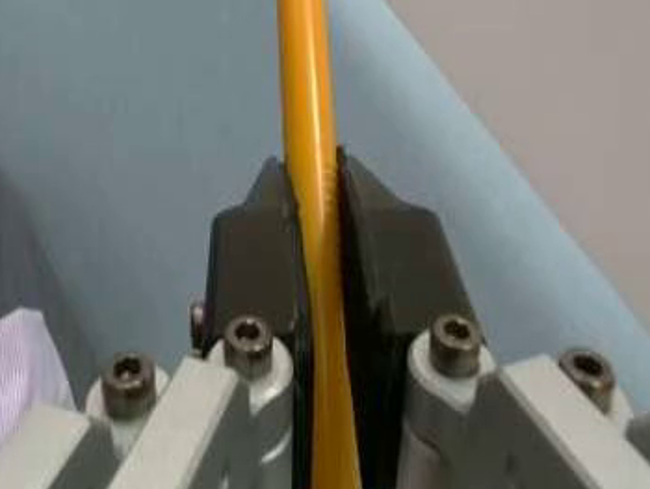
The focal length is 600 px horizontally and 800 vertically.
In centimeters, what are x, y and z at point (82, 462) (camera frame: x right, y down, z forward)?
(-3.0, 2.0, 7.4)

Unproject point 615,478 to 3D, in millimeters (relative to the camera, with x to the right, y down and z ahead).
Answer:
(29, 18, 65)

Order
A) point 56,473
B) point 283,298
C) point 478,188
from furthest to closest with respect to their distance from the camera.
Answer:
point 478,188
point 283,298
point 56,473

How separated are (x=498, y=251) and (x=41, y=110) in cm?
47.6

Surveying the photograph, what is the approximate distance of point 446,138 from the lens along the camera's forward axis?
0.51 meters

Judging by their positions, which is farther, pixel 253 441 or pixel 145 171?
pixel 145 171

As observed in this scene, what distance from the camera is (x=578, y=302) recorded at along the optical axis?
0.49m

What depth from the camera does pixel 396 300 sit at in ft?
0.32

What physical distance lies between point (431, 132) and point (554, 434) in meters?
0.45

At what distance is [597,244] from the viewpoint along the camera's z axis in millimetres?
549

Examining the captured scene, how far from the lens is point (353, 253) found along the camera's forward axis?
0.362 feet

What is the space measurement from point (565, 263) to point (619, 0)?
179 mm

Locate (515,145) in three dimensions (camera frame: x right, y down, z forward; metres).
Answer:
(0.171, -0.068, 0.569)

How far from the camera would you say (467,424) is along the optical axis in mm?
85

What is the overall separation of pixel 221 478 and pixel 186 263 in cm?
50.1

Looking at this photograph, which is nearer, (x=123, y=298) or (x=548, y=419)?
(x=548, y=419)

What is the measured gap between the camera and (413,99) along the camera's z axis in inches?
20.26

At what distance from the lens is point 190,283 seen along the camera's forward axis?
0.56 m

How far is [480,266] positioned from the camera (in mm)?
478

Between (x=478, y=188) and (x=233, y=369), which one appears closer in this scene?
(x=233, y=369)

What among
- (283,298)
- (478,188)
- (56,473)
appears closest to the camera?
(56,473)

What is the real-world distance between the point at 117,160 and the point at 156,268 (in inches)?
3.67

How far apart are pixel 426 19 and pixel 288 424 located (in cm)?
54.5
